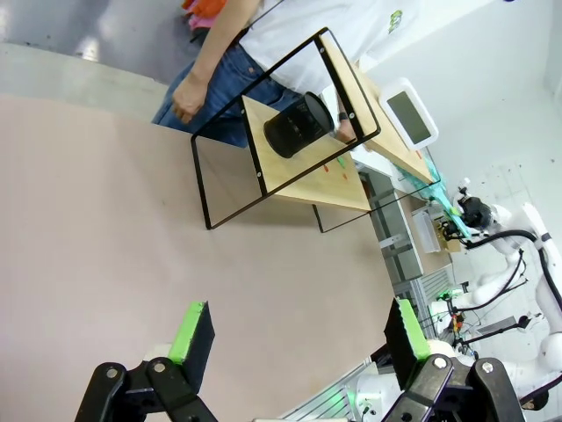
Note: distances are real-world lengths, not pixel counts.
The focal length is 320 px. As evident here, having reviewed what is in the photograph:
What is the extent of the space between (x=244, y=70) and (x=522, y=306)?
355.5cm

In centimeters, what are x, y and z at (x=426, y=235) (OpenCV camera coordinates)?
(93.1, 5.0, 198.6)

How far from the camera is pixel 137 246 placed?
1.580 ft

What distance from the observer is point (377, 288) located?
1.105 m

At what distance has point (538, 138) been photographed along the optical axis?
2.889m

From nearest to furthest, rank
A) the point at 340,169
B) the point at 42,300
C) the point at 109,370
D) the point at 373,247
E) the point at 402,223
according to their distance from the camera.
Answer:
1. the point at 109,370
2. the point at 42,300
3. the point at 340,169
4. the point at 373,247
5. the point at 402,223

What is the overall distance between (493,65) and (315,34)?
341.7 cm

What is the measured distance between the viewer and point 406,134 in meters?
0.597

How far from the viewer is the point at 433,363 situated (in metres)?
0.094

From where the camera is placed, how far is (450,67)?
2.575 metres

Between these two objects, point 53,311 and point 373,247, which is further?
point 373,247

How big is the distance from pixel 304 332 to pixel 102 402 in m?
0.677

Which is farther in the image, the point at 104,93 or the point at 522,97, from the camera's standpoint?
the point at 522,97

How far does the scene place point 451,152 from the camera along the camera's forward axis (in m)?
3.557

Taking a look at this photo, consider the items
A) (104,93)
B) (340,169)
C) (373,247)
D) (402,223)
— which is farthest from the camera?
(402,223)

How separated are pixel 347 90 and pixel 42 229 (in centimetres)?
48.5

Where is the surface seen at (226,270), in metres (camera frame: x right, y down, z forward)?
(-0.121, 0.084, 0.613)

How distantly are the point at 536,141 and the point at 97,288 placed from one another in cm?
430.6

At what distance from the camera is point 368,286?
1.060 m

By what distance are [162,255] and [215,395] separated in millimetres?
255

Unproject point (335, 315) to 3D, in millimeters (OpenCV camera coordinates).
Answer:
(130, 238, 833)

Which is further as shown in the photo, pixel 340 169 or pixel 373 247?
pixel 373 247

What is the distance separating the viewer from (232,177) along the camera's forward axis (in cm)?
74.2
